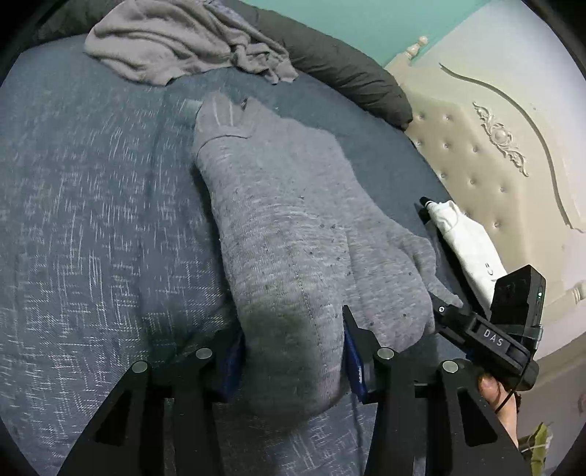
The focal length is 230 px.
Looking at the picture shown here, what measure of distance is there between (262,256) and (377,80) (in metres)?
0.896

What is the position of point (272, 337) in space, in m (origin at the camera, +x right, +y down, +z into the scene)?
(-0.010, 0.038, 0.091)

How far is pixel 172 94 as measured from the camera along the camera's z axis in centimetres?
22.1

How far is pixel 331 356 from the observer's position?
87 millimetres

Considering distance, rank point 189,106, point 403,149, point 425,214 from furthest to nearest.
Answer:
point 403,149 > point 425,214 > point 189,106

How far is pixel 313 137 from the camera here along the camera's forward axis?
0.249 m

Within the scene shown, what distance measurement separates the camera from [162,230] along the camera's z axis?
14.8 cm

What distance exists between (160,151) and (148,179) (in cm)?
4.0

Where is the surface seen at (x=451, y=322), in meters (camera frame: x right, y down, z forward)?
(0.132, 0.062, 0.150)

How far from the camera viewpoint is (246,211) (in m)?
0.123

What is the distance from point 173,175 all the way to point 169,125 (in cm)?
8.2

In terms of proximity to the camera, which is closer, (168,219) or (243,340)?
(243,340)

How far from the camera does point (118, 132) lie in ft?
0.496

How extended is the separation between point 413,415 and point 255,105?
0.962 ft

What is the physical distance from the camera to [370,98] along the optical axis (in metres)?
0.689

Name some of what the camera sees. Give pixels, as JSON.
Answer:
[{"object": "heathered grey knit garment", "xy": [293, 234]}, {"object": "blue textured bed cover", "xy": [92, 220]}]

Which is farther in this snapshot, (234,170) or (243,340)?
(234,170)

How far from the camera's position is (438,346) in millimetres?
256
